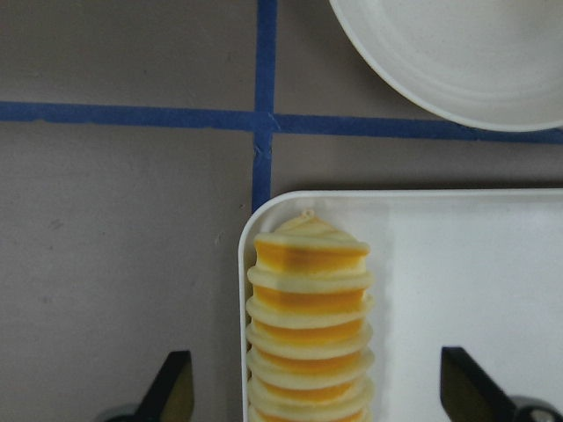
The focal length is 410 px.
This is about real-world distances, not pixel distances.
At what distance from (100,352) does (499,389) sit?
0.211 metres

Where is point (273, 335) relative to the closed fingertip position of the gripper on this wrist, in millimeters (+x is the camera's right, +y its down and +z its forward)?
(-17, 3, 39)

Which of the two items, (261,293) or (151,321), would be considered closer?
(261,293)

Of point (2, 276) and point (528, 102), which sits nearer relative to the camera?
point (528, 102)

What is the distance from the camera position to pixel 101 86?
0.684ft

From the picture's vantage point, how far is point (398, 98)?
214 millimetres

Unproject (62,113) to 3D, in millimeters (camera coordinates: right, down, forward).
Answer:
(-114, -50, 210)

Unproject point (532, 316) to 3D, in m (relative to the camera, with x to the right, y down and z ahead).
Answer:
(0.147, 0.062, 0.241)

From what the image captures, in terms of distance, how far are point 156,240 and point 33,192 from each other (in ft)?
0.226

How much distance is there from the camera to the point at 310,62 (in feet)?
0.687

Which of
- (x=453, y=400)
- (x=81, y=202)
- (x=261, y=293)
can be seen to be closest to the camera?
(x=453, y=400)

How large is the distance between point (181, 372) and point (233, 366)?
0.120 meters

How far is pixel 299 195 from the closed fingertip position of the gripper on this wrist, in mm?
84

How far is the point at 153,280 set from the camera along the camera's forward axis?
231mm

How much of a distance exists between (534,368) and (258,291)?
0.595 feet

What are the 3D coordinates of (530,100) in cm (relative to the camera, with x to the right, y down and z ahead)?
(12.3, -5.5, 20.4)

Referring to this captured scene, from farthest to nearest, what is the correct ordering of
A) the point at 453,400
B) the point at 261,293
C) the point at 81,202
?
the point at 81,202, the point at 261,293, the point at 453,400

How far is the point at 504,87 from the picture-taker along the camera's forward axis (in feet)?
0.680

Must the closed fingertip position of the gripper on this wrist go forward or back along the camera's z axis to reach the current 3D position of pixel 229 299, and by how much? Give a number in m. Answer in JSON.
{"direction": "forward", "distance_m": 0.075}

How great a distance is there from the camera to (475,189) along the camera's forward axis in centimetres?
22.6

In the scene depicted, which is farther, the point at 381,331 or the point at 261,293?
the point at 381,331

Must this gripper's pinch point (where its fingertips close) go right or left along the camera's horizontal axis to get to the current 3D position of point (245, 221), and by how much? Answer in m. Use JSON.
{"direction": "left", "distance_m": 0.032}

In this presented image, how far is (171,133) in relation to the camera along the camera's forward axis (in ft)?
0.704

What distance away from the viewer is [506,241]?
0.231 meters

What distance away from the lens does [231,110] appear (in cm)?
21.3

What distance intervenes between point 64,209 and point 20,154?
0.118ft

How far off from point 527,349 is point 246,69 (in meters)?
0.230
